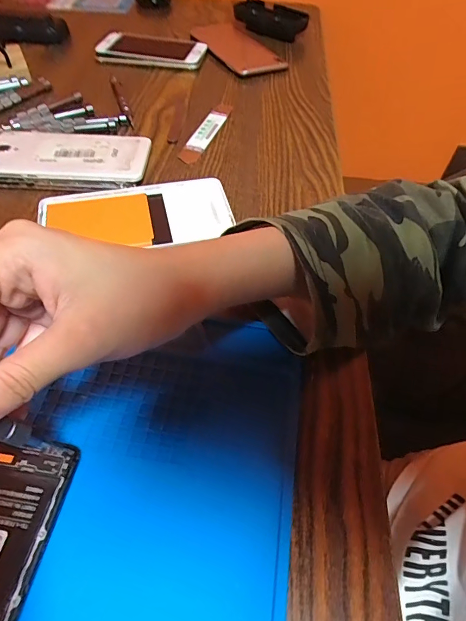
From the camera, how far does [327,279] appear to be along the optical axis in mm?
231

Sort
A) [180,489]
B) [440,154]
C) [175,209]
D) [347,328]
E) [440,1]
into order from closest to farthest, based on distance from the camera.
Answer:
1. [180,489]
2. [347,328]
3. [175,209]
4. [440,1]
5. [440,154]

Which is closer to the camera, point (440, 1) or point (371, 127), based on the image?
point (440, 1)

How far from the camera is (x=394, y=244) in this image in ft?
0.836

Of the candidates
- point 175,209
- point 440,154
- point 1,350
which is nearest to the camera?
point 1,350

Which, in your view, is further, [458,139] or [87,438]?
[458,139]

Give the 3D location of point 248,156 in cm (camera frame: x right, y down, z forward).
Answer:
(1.5, -15.3, 40.4)

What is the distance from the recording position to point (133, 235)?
0.321m

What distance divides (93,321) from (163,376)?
0.096m

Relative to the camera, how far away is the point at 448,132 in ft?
2.569

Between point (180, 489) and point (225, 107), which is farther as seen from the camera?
point (225, 107)

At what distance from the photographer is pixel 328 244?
0.768ft

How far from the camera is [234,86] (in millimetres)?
499

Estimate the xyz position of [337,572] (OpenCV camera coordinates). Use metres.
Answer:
(0.048, 0.122, 0.189)

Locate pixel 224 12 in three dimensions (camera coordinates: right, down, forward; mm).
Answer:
(-14, -476, 650)

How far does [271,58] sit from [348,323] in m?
0.449

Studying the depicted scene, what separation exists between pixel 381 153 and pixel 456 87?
21.3 cm

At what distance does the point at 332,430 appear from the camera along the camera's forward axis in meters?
0.232

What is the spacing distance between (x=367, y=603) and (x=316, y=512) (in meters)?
0.041

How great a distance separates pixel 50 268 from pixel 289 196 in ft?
0.841

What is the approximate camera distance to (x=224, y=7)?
2.141ft

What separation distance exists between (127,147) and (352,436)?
1.043 feet

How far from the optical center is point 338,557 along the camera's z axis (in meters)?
0.193
